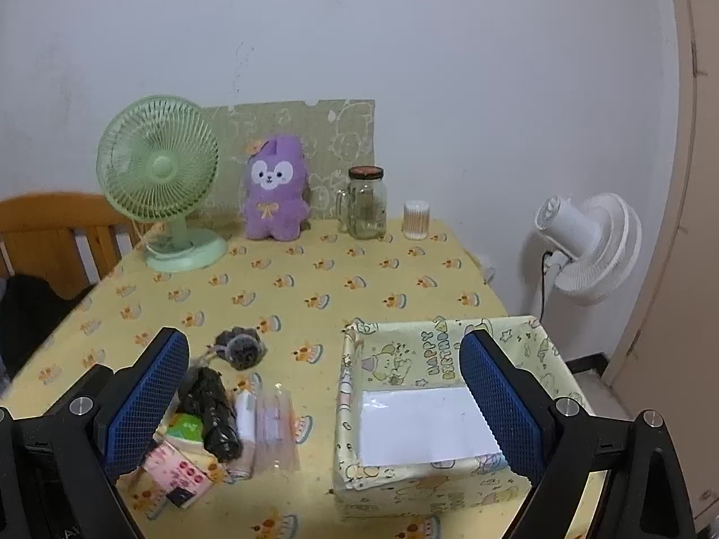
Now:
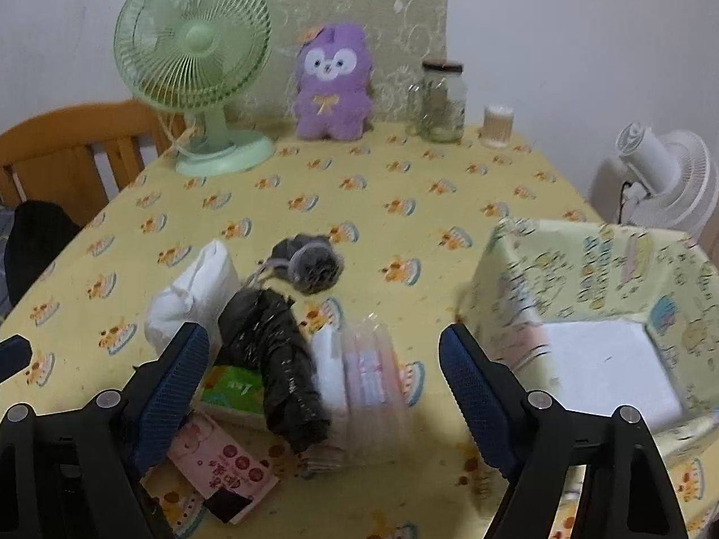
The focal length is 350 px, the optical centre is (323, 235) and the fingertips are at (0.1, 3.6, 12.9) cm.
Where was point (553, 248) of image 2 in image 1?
[394, 341]
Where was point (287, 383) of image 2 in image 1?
[212, 421]
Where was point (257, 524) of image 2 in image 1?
[198, 508]
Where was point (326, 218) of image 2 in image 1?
[259, 311]
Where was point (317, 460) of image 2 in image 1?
[234, 471]
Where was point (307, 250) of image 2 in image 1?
[237, 340]
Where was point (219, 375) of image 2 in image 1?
[178, 418]
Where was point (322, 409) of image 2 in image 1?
[237, 440]
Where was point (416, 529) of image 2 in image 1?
[297, 518]
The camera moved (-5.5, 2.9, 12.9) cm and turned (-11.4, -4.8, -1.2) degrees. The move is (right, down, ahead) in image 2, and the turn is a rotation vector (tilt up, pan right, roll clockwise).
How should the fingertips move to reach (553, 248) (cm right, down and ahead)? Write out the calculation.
Same point in image 1: (394, 341)
Lens distortion: too large to triangulate
Estimated depth ≈ 19.0 cm
Right of the camera ≈ 14.9 cm
Down from the camera ≈ 0.8 cm
From the fingertips = (right, down, depth) - fingertips = (14.9, 0.8, 19.0) - (0.1, 3.6, 12.9) = (14.8, -2.8, 6.1) cm
Between the fingers? no
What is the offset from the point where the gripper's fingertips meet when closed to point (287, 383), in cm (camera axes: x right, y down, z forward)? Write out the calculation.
Same point in image 1: (212, 421)
Lens distortion: too large to triangulate
Estimated depth ≈ 15.8 cm
Right of the camera ≈ -1.7 cm
Down from the camera ≈ 7.2 cm
From the fingertips = (right, down, depth) - fingertips = (-1.7, 7.2, 15.8) - (0.1, 3.6, 12.9) = (-1.8, 3.6, 2.9) cm
Between the fingers? no
